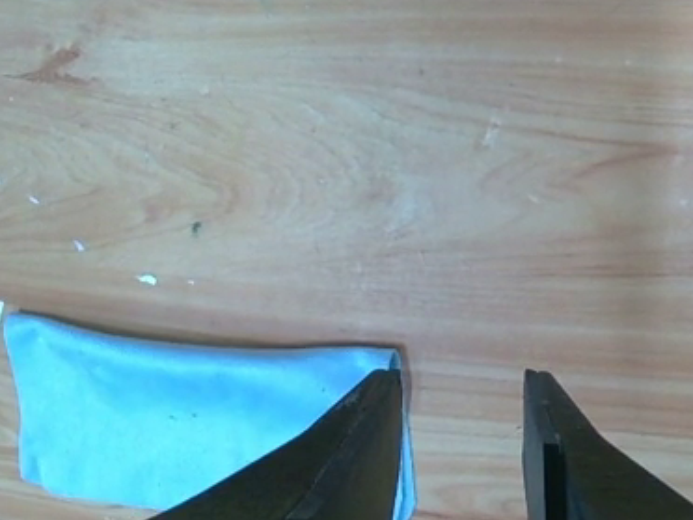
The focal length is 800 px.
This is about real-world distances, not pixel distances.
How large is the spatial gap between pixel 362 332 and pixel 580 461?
0.159 m

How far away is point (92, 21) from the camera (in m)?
0.263

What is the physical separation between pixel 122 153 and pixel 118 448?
0.101 meters

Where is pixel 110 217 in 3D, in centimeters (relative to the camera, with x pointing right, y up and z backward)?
(-7.4, 1.3, -27.5)

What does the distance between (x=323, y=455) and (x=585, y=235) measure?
0.140 meters

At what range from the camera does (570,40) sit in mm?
210

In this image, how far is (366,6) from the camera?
23.0cm

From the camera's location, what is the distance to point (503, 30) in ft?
0.710

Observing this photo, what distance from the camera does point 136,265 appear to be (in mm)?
276

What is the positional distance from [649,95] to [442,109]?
0.057 metres

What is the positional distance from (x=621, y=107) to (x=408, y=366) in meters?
0.100

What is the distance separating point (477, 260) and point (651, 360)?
2.28 inches

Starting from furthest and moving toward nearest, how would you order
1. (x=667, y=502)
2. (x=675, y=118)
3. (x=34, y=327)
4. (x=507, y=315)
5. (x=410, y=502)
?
(x=34, y=327) → (x=410, y=502) → (x=507, y=315) → (x=675, y=118) → (x=667, y=502)

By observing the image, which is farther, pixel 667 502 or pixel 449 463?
pixel 449 463

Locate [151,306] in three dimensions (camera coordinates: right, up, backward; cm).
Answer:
(-6.2, -1.6, -27.7)

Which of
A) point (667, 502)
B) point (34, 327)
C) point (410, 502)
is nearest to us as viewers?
point (667, 502)

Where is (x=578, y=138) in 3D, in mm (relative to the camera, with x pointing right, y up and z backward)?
(64, 33, -214)

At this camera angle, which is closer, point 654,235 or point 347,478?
point 347,478

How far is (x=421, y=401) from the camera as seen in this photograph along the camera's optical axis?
0.813 ft

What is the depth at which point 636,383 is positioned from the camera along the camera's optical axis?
0.726ft

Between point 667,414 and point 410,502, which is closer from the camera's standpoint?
point 667,414

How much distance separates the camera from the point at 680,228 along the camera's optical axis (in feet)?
0.683

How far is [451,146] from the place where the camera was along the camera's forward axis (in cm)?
22.8
